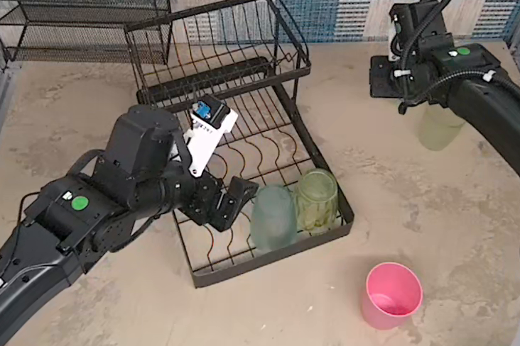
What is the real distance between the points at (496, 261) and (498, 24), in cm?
58.2
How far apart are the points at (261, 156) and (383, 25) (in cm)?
46.3
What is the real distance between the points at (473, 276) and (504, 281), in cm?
5.1
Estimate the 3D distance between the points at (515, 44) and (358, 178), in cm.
55.4
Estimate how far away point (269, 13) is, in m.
0.97
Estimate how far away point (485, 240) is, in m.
0.94
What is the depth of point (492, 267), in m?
0.91
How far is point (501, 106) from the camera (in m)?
0.59
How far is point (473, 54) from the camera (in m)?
0.66
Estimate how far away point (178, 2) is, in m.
1.18
